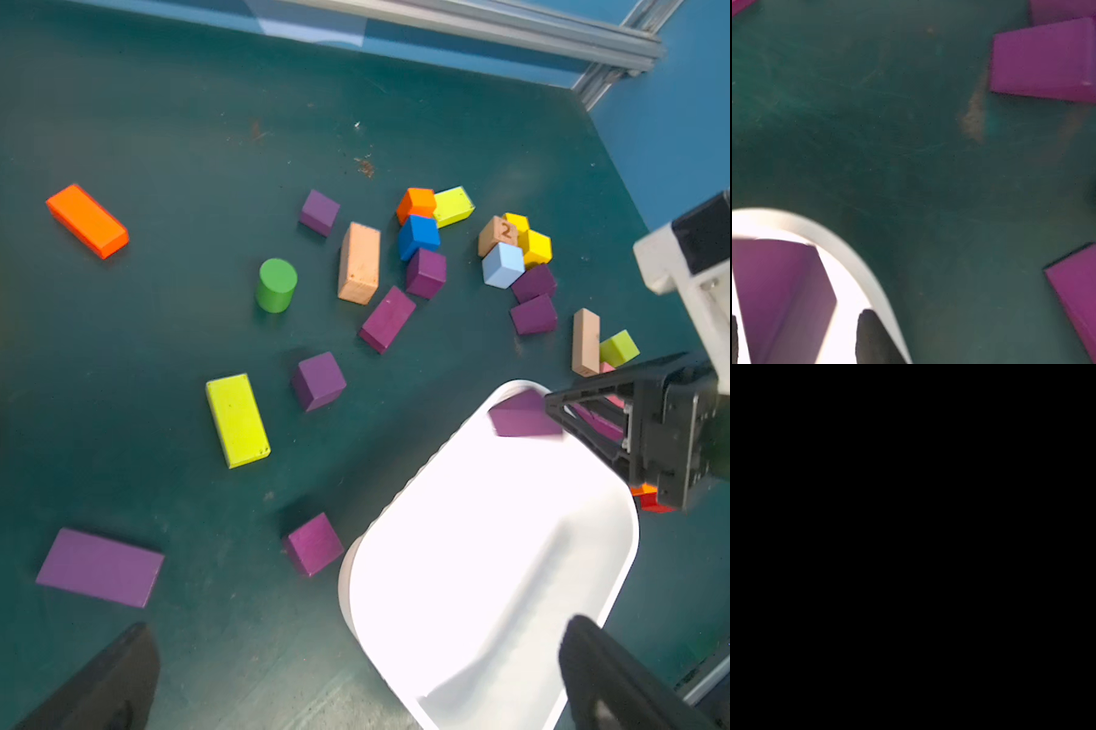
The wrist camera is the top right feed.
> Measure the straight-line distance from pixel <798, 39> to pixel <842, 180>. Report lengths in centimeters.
Best guess: 7.5 cm.
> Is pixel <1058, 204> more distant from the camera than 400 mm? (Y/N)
N
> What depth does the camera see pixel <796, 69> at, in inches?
Around 7.0 in.
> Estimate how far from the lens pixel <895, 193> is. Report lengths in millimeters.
Maybe 192 mm.
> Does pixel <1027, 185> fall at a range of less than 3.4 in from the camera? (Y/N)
N
